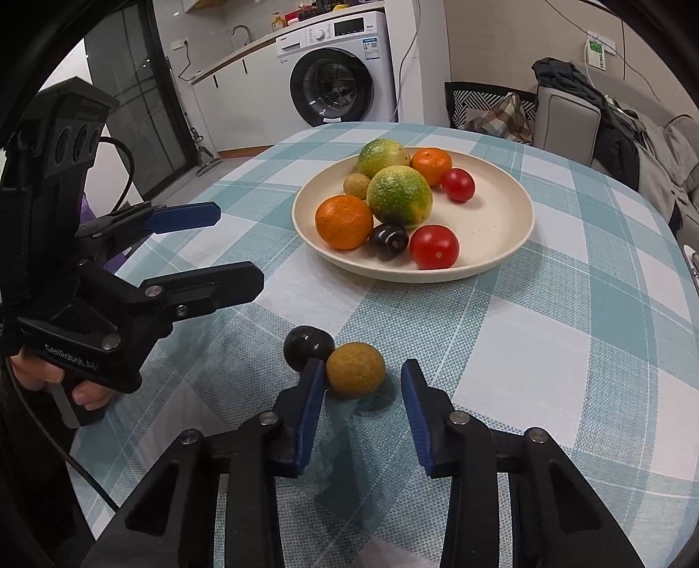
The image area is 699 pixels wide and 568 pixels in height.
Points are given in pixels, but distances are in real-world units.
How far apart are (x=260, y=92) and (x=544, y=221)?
1.804 meters

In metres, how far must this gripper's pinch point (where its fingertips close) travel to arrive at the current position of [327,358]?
0.021

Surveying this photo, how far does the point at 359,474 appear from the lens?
107 millimetres

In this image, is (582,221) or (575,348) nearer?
(575,348)

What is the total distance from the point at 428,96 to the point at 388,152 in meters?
1.123

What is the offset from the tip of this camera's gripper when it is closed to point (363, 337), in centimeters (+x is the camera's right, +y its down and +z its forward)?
(-0.1, -1.6, 2.4)

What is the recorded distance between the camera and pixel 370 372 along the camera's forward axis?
0.378ft

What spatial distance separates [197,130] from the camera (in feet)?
5.332

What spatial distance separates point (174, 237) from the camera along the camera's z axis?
10.90 inches

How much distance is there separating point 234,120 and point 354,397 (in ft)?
7.171

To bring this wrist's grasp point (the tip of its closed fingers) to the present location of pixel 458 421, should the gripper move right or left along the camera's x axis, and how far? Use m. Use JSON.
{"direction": "right", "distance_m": 0.029}

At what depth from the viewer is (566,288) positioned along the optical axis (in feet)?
0.495

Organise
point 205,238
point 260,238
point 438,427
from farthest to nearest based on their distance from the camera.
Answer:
point 205,238, point 260,238, point 438,427

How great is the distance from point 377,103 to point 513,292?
120.6 centimetres

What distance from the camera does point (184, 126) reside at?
150.4 centimetres

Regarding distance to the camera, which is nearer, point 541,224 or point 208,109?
point 541,224

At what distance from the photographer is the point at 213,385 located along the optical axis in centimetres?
14.4

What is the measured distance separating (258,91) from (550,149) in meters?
1.638

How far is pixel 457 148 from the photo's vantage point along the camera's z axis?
312mm

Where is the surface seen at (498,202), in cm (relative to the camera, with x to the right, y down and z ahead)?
(12.2, -9.0, 20.7)

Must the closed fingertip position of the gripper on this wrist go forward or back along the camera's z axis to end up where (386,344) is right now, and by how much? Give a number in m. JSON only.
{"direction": "forward", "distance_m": 0.019}

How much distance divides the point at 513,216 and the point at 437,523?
0.716ft

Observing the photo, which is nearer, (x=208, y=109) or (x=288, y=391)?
(x=288, y=391)

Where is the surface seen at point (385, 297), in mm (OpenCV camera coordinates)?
(15, -3, 169)

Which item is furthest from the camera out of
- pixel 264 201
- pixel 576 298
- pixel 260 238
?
pixel 264 201

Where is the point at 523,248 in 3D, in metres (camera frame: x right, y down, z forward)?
(0.126, -0.042, 0.180)

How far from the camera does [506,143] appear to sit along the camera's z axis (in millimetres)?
322
